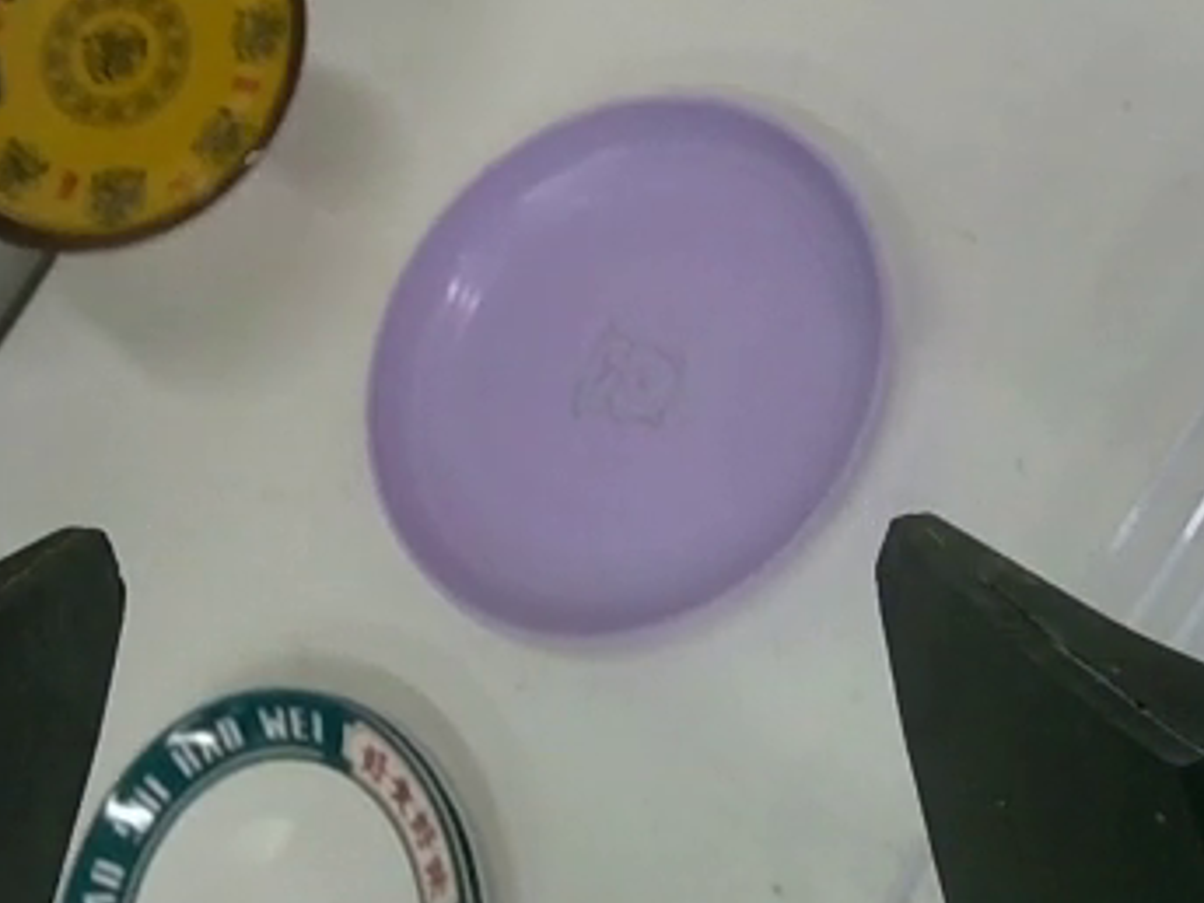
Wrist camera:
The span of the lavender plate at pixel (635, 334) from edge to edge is 0.195 meters.
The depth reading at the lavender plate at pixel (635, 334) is 0.497 meters.
